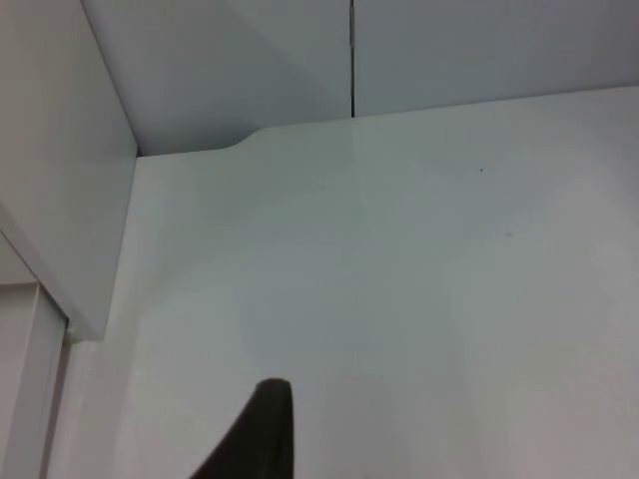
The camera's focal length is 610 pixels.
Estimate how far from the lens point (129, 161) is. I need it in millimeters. About 700 millimeters.
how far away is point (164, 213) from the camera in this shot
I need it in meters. 0.674 meters.
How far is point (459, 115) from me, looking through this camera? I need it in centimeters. It's about 75.0 centimeters away.
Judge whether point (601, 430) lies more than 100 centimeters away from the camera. no
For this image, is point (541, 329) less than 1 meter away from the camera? yes
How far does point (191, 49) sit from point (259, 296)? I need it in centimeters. Roughly 28.0 centimeters in a straight line.
